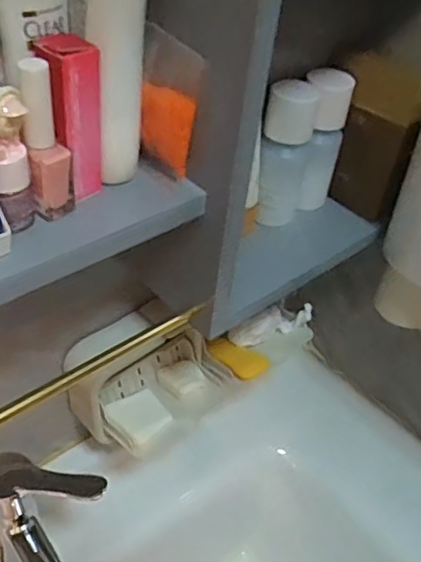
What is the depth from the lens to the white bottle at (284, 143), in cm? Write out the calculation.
Edge pixels: (297, 79), (269, 227)
Physical size across the view ≈ 13.3 cm
Size in pixels = √((297 − 269)² + (227 − 79)²) = 151 px
Focal length ≈ 590 px
Distance from the camera = focal length × physical size / size in pixels = 590 × 13.3 / 151 = 52.0 cm
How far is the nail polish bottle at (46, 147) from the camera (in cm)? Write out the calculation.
Edge pixels: (31, 56), (58, 218)
Physical size across the view ≈ 9.3 cm
Size in pixels = √((58 − 31)² + (218 − 56)²) = 164 px
Distance from the camera = focal length × physical size / size in pixels = 590 × 9.3 / 164 = 33.5 cm
